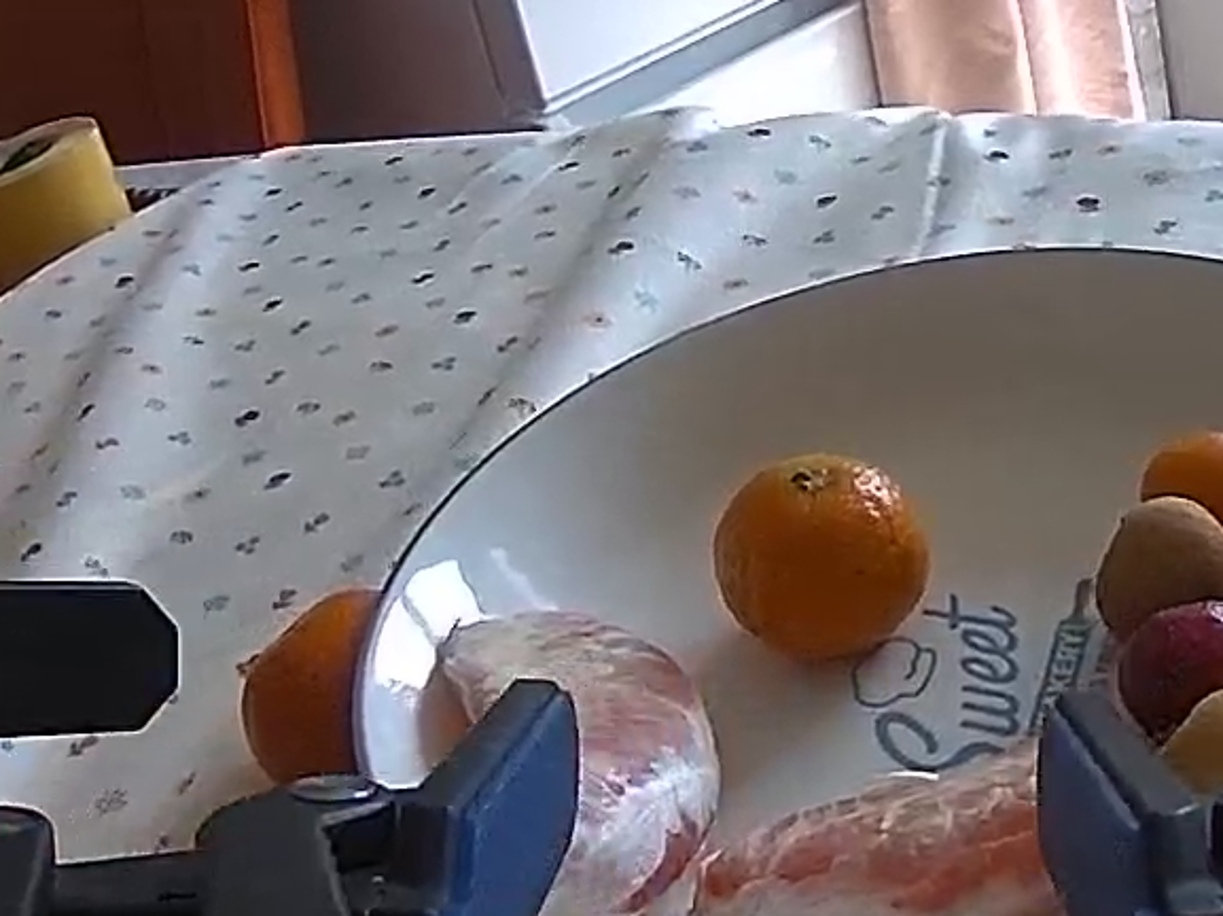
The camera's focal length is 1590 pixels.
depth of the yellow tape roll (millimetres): 587
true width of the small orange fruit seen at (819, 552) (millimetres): 38
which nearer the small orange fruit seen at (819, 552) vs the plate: small orange fruit
